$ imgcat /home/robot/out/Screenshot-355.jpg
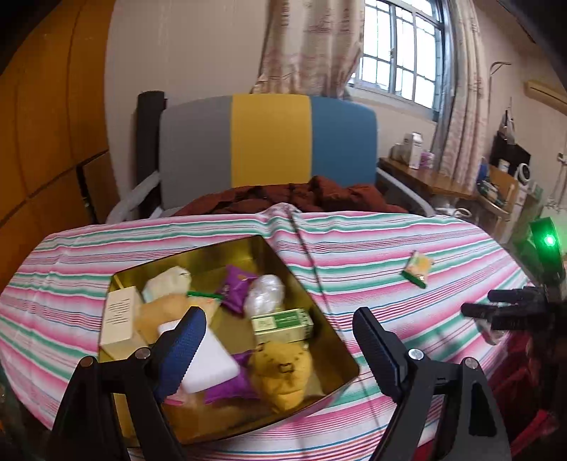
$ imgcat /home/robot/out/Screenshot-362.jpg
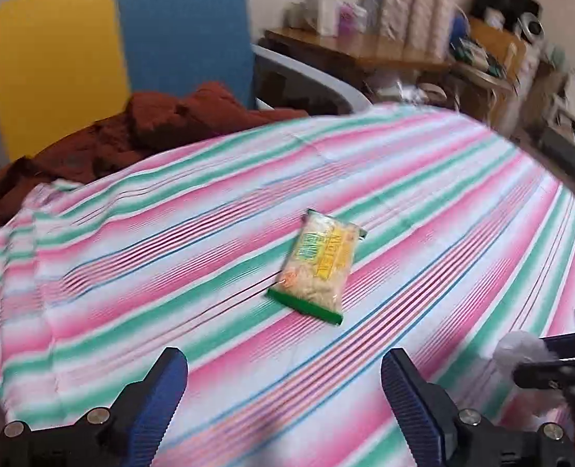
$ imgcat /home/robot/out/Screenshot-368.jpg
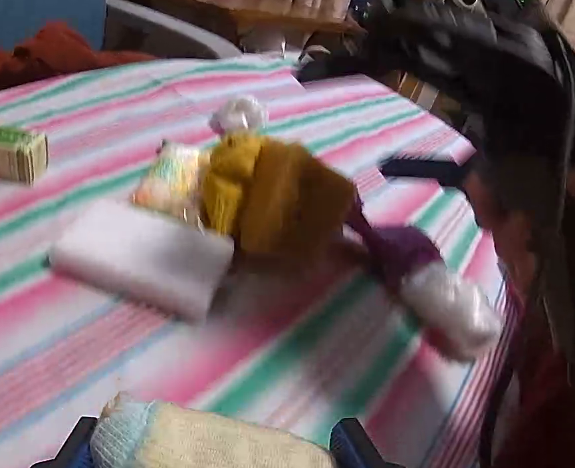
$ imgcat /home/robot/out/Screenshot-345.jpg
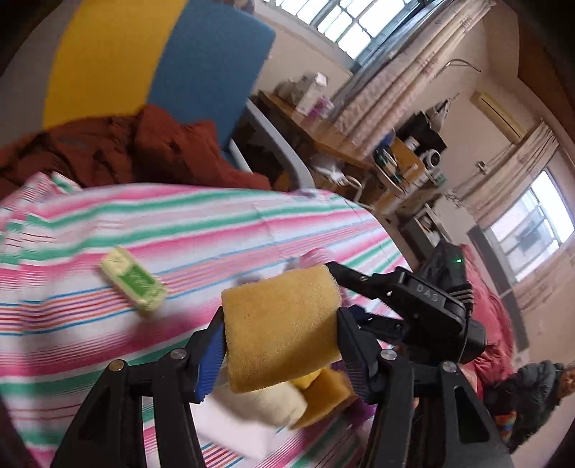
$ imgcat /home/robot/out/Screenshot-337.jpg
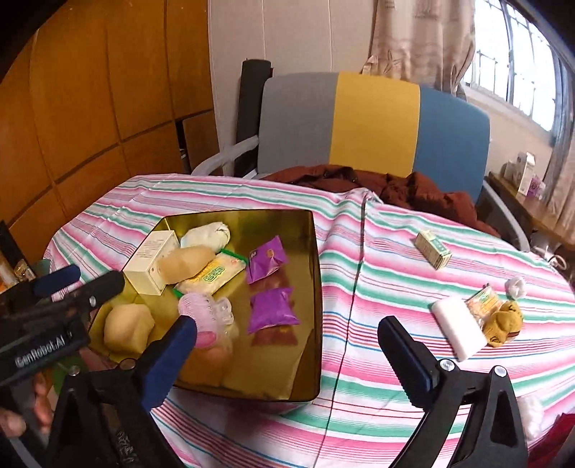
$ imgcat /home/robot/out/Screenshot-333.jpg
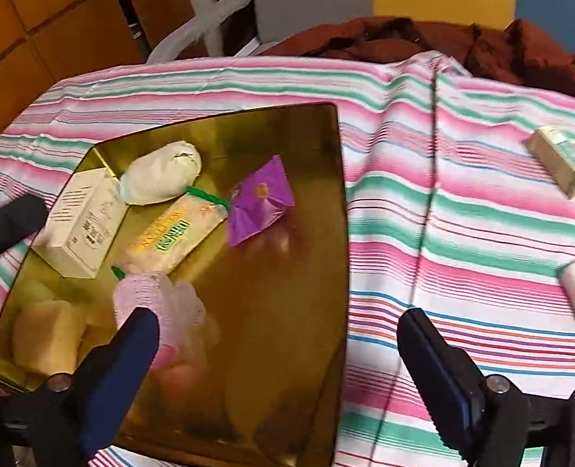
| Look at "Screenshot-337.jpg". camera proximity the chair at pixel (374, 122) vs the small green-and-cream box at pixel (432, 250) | the small green-and-cream box |
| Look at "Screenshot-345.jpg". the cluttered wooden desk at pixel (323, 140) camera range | 81cm |
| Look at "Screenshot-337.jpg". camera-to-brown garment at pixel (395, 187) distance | 71cm |
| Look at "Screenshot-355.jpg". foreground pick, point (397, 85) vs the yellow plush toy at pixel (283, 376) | the yellow plush toy at pixel (283, 376) |
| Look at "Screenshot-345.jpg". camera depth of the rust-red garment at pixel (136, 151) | 37cm |
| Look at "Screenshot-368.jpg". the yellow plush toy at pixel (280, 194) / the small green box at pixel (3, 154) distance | 20cm |
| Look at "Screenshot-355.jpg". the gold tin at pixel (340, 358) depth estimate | 21cm |
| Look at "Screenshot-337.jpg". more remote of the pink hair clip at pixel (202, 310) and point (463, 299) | point (463, 299) |
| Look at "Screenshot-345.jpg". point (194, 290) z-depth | 23cm |
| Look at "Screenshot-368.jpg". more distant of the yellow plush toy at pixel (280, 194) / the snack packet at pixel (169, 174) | the snack packet |
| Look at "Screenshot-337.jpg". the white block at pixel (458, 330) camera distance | 21cm |
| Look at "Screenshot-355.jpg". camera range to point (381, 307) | 32cm |
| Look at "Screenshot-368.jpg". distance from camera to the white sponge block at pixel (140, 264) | 21cm |
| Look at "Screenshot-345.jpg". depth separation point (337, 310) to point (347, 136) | 116cm |
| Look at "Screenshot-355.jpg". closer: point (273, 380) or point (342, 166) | point (273, 380) |
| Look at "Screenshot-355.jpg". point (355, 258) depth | 42cm |
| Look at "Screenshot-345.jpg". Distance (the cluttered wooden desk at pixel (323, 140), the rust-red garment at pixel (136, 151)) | 70cm |
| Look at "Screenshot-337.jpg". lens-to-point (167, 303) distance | 28cm |
